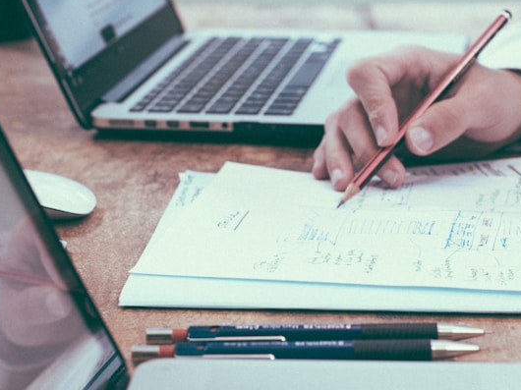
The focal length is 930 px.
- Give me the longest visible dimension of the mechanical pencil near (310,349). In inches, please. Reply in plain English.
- A ruler laid along the mechanical pencil near (310,349) would read about 5.6 inches.
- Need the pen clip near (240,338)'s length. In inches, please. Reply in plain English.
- The length of the pen clip near (240,338) is about 1.6 inches.
